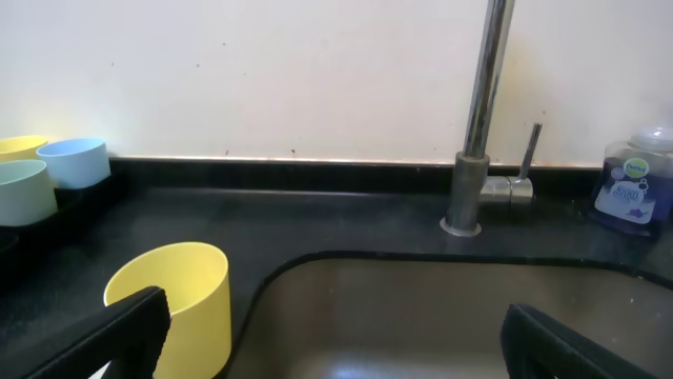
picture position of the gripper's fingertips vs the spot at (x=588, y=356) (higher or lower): higher
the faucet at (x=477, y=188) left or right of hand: right
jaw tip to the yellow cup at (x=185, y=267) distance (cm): 22.5
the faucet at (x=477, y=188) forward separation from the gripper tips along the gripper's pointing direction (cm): 31.1
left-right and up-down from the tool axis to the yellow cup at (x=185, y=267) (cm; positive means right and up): [-12.7, -11.2]
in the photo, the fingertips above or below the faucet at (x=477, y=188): below
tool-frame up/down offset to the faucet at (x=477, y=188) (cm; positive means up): -12.1
